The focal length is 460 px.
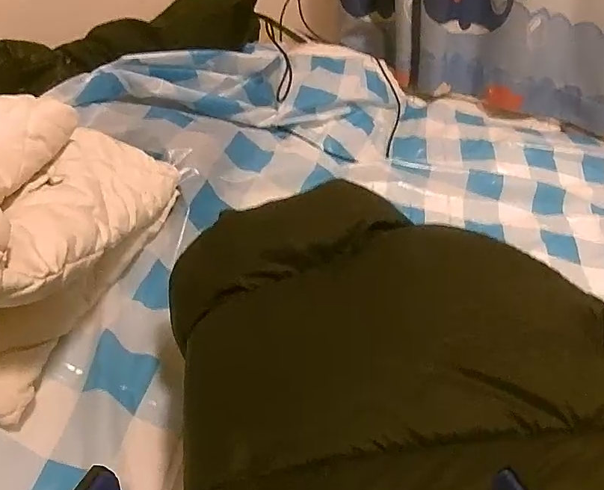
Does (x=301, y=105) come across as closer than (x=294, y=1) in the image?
Yes

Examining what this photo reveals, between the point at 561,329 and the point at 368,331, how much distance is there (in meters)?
0.102

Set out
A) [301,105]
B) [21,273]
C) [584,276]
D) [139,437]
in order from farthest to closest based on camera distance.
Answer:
[301,105] → [584,276] → [139,437] → [21,273]

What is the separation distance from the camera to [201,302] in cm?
26.1

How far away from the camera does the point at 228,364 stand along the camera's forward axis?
20.8cm

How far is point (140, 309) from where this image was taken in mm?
375

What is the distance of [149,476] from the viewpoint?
0.825 feet

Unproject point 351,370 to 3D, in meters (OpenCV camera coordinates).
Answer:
(0.020, 0.051, 0.183)

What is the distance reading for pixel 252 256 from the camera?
26.1cm

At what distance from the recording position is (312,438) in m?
0.160

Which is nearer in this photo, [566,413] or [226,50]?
[566,413]

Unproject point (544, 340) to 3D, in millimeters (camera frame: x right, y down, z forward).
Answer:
(115, 40, 194)

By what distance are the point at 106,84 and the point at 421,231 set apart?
43.0 cm

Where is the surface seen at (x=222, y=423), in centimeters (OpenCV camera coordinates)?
(-3.4, 7.3, 18.1)

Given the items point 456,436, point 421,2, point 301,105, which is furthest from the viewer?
point 421,2

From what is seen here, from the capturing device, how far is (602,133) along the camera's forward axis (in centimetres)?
92.6

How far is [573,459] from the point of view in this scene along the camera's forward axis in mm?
143

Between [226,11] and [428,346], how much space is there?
1.953ft

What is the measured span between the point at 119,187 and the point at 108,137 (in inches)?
3.65

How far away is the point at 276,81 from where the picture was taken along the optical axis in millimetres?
661

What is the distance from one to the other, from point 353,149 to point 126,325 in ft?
1.436

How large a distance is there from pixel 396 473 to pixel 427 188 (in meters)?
0.534

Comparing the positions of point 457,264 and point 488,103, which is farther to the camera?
point 488,103
